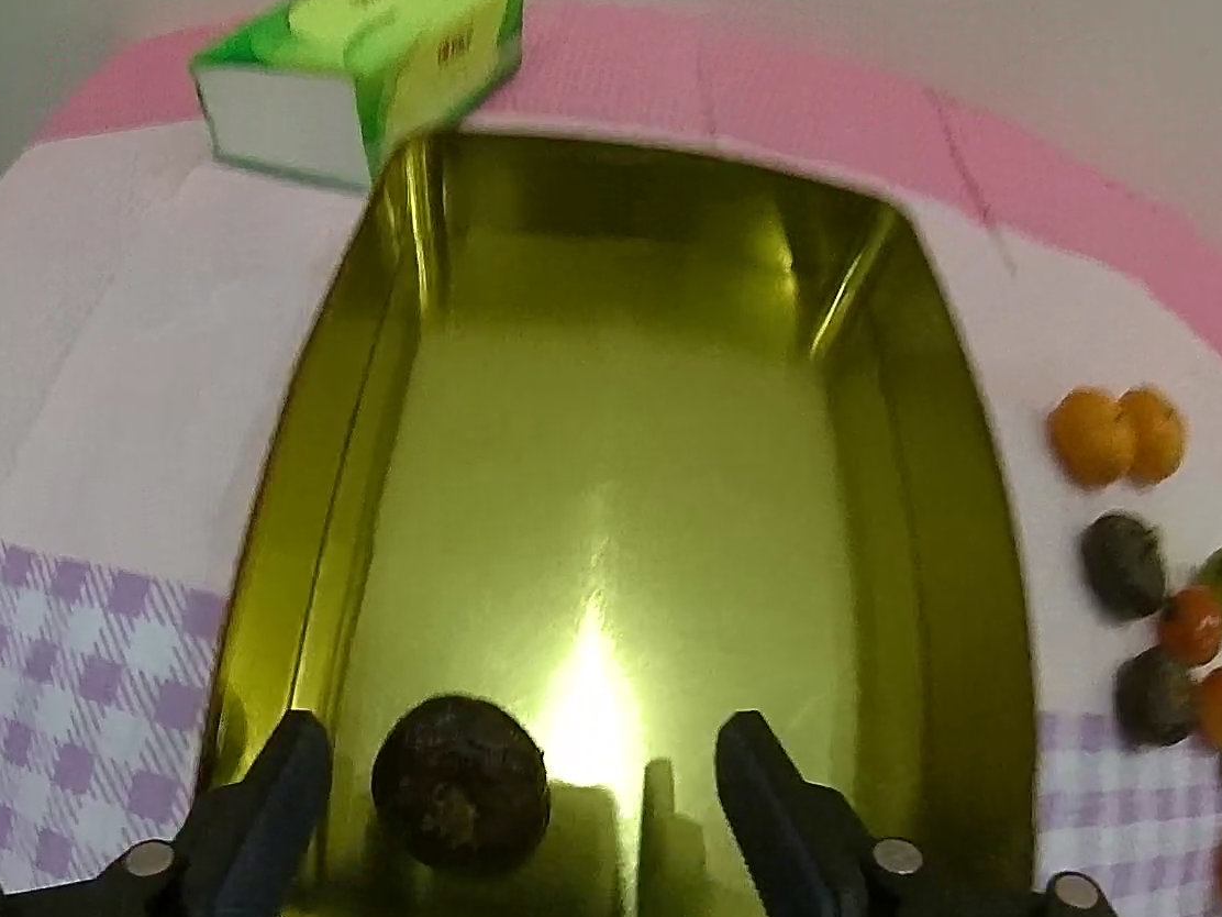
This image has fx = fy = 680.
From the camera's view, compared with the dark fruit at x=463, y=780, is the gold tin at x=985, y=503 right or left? right
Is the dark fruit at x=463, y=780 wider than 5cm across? no
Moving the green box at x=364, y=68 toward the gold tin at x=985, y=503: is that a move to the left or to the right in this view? right
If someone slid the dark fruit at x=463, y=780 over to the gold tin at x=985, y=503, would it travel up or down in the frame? up
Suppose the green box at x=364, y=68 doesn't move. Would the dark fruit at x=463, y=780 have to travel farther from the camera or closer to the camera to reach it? farther
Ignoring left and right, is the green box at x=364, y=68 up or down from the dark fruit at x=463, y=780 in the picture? up
